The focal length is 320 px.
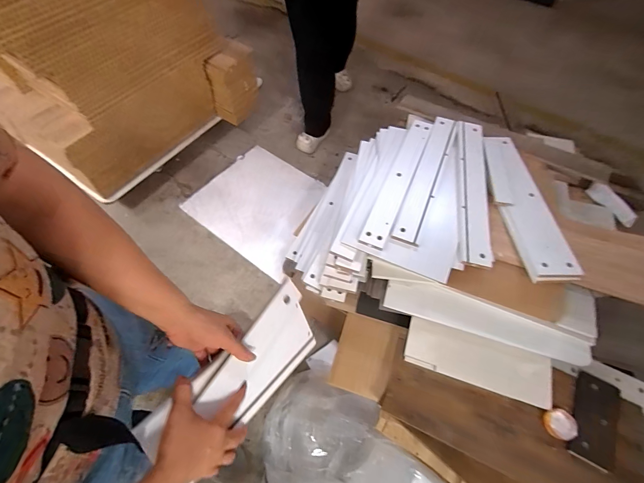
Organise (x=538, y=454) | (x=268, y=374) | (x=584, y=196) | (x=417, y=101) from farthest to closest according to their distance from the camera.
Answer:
(x=417, y=101), (x=584, y=196), (x=538, y=454), (x=268, y=374)

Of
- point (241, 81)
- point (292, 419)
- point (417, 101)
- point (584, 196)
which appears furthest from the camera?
point (241, 81)

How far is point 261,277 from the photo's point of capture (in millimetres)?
1424

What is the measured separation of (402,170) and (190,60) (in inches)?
44.32

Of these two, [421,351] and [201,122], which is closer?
[421,351]

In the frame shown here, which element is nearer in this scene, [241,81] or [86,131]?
[86,131]

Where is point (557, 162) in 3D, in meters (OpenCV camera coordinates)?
(0.836, -0.280, 1.149)

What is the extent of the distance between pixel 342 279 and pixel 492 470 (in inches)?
23.28

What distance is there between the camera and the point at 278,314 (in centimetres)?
54.9

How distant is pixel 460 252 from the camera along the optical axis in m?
0.887

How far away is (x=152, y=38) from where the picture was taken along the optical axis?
127.3 cm

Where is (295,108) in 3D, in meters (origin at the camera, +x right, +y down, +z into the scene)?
(-0.178, -0.883, 2.148)

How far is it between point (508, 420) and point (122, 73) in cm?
172.2

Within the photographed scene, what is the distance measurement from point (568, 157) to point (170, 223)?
1.657 metres

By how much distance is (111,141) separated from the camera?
134.1 centimetres

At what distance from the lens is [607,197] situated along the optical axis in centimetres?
115.8

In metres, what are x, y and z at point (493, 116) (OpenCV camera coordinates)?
(1.108, -0.807, 2.086)

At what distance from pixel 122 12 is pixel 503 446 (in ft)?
5.833

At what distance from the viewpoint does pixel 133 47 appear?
1234 mm

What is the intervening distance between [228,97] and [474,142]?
1232 mm

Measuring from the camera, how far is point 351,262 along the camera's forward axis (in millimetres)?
910

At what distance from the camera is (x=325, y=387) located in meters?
1.097

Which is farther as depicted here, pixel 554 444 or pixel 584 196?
pixel 584 196
